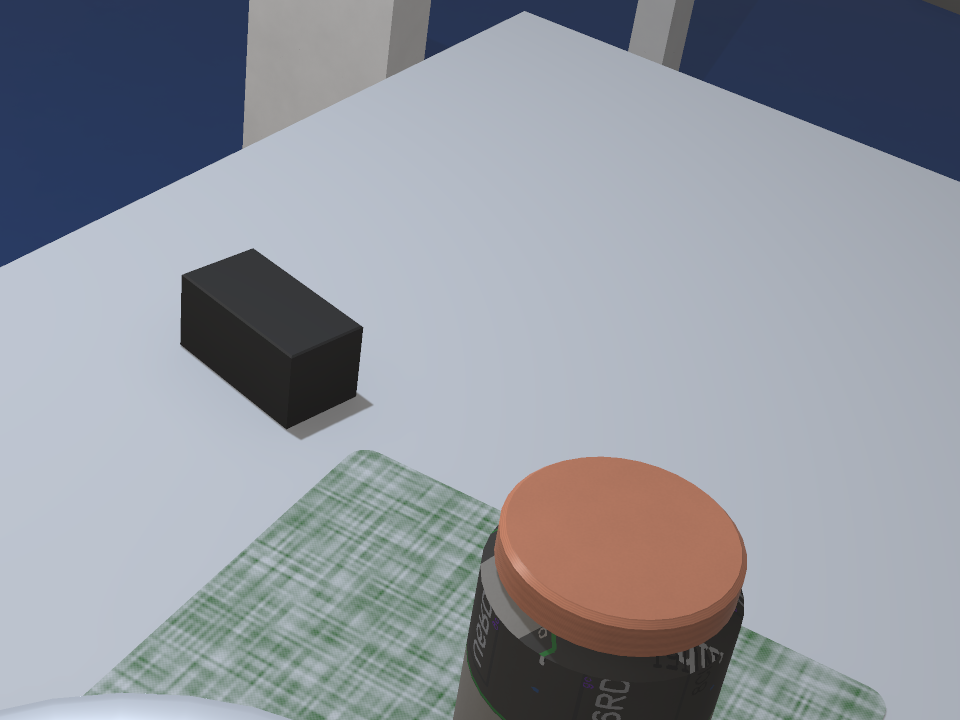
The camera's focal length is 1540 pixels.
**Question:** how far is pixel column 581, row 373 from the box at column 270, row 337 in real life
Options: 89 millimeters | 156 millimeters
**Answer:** 156 millimeters

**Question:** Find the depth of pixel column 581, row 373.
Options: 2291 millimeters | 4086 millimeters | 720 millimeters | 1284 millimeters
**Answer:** 720 millimeters

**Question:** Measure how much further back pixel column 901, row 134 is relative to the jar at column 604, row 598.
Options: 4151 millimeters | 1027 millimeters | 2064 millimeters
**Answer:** 2064 millimeters

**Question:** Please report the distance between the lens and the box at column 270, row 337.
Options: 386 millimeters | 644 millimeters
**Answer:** 644 millimeters

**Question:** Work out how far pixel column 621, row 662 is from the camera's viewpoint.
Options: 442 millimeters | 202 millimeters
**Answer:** 442 millimeters

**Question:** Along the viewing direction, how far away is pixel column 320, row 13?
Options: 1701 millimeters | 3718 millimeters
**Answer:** 1701 millimeters

